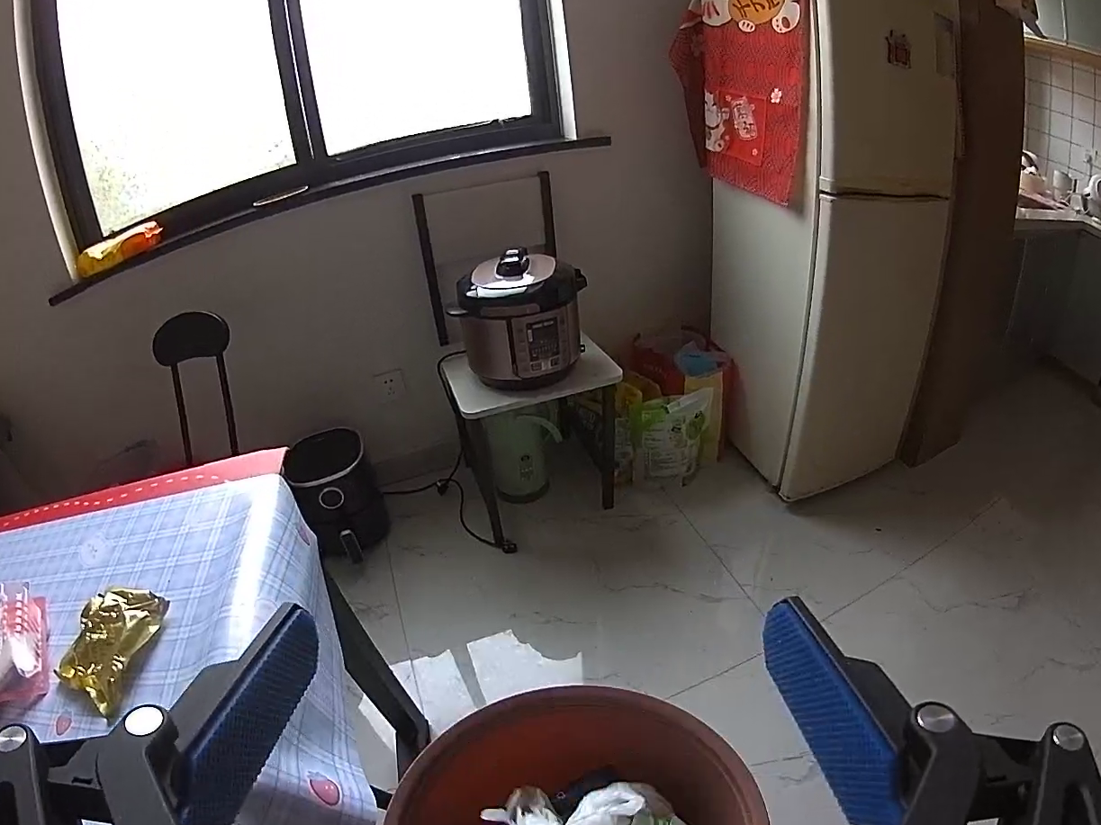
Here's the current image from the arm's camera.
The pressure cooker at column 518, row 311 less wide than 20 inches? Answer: yep
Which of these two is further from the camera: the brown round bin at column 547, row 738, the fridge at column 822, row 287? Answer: fridge
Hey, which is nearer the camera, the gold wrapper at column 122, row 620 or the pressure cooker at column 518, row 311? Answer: gold wrapper
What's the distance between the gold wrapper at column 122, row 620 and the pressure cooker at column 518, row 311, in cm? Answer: 91.3
